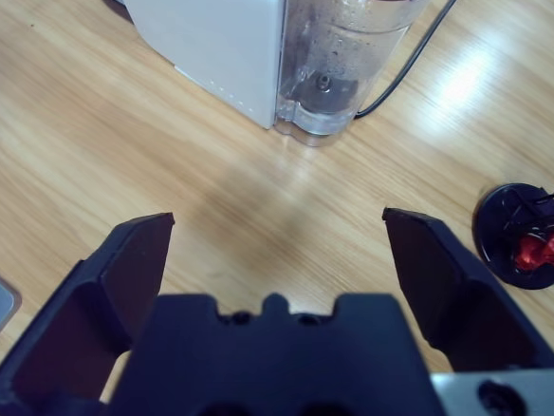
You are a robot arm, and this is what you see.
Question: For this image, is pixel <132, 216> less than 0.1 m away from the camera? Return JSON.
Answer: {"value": false}

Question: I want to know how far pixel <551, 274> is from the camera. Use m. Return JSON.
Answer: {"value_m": 0.275}

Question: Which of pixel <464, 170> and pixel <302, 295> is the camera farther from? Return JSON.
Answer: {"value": "pixel <464, 170>"}

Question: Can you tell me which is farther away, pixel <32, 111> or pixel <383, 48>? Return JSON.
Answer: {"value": "pixel <32, 111>"}

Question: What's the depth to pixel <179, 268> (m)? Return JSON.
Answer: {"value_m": 0.263}

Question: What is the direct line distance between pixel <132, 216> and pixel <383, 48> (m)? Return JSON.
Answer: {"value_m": 0.249}

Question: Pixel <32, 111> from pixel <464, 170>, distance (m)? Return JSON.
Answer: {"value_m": 0.460}

